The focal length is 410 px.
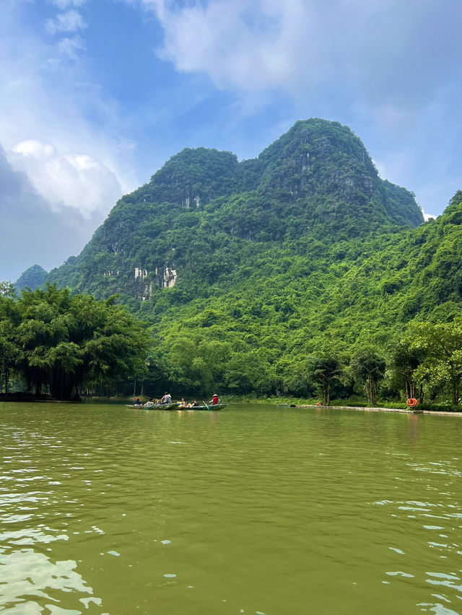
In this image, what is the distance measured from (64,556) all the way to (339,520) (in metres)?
3.77

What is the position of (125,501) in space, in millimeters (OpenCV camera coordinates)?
(-1735, 3208, 6805)

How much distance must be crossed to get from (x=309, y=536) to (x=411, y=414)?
35.2 meters

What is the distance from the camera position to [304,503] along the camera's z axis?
686cm

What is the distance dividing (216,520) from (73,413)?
80.3 feet

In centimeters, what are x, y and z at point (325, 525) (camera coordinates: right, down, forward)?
(133, 308, 583)

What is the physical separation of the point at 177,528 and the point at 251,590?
1986 mm

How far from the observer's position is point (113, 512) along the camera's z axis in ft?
20.4

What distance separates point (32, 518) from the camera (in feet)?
19.3

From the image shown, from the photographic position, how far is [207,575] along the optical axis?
4164 mm

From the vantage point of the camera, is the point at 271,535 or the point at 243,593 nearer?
the point at 243,593

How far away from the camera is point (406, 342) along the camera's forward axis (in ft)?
140

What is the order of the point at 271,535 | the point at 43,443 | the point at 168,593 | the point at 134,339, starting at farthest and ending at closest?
the point at 134,339, the point at 43,443, the point at 271,535, the point at 168,593

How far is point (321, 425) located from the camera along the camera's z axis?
23.3 meters

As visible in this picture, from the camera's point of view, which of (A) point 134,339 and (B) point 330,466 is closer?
(B) point 330,466

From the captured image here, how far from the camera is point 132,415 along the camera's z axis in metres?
29.2

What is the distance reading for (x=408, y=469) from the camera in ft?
33.1

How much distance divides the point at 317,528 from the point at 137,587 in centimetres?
276

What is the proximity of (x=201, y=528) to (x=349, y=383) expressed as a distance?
189 feet

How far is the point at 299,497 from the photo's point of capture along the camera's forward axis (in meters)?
7.27

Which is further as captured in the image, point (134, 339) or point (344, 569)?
point (134, 339)

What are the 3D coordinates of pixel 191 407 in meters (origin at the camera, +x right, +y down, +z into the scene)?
(-3.59, 9.16, 37.59)

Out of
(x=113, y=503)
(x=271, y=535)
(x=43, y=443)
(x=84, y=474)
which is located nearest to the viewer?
(x=271, y=535)
